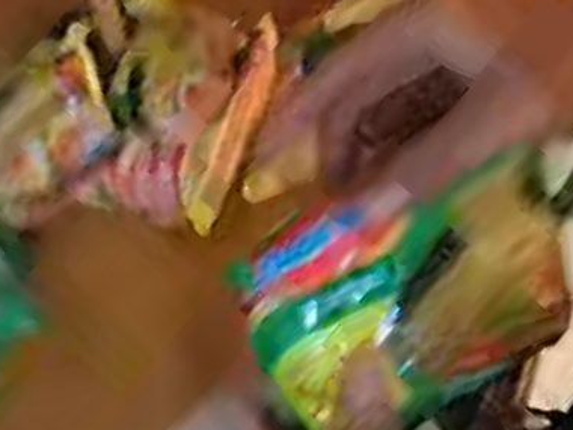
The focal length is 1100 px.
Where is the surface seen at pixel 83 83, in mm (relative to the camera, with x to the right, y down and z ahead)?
(-114, -74, 625)

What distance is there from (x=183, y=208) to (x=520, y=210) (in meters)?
0.257

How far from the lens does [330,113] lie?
41.9 centimetres

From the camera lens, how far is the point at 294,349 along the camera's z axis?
0.404 m

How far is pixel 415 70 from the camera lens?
39.9 centimetres

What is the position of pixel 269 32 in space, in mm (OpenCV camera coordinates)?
(-10, -105, 640)

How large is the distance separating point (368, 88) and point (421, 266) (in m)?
0.069

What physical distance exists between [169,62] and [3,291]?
165 millimetres

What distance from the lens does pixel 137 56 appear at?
2.125 feet

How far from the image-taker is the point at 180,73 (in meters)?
0.639

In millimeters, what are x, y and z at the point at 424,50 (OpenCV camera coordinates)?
(49, -59, 396)

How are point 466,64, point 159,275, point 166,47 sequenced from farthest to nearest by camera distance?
point 159,275 > point 166,47 > point 466,64

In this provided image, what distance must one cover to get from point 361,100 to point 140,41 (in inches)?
10.61

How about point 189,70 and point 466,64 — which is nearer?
point 466,64

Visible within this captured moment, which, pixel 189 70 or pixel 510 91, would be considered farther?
pixel 189 70

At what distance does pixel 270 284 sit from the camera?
401 millimetres

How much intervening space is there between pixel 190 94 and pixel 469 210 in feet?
0.870

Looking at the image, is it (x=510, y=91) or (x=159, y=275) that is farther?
(x=159, y=275)

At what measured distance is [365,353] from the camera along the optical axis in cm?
40.3

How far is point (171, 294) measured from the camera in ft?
2.416

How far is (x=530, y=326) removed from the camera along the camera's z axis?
0.421 m

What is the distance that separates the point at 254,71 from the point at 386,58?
23.3 centimetres

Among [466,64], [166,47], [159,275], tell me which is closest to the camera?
[466,64]
